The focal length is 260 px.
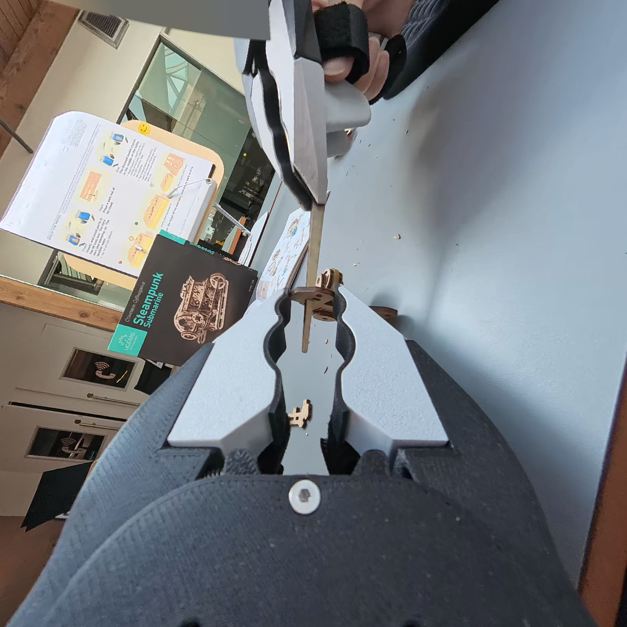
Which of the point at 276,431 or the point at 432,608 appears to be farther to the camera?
the point at 276,431

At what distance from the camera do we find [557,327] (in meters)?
0.083

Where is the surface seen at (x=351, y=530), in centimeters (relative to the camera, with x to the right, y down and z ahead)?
(0.7, 3.8, 4.6)

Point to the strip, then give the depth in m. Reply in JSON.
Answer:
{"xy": [313, 251], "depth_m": 0.150}

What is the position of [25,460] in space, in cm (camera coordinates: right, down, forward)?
(-400.8, 204.6, 365.9)

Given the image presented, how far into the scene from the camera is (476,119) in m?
0.146

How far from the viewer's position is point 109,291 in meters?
3.631

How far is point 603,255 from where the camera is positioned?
0.080 meters

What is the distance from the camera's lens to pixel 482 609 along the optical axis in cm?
3.8

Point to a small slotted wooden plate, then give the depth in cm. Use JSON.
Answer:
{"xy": [317, 300], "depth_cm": 14.2}

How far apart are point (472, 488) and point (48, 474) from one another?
222.1 cm

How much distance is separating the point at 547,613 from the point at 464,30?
28.9cm

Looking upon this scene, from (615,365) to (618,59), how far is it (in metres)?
0.112

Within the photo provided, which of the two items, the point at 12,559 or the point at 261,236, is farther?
the point at 12,559

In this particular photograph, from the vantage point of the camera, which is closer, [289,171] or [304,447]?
[289,171]

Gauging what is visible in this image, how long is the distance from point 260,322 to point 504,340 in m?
0.091

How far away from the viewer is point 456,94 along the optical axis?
0.554 feet

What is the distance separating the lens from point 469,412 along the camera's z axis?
0.070m

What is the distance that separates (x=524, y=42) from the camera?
0.135 meters
